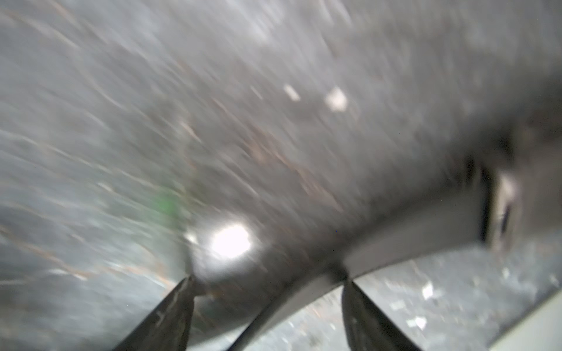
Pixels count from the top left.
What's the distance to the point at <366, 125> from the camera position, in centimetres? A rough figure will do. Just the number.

7

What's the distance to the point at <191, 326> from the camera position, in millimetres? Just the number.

74

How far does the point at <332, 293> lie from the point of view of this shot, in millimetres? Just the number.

101

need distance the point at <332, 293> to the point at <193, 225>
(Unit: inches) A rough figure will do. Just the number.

3

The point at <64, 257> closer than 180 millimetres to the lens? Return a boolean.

true

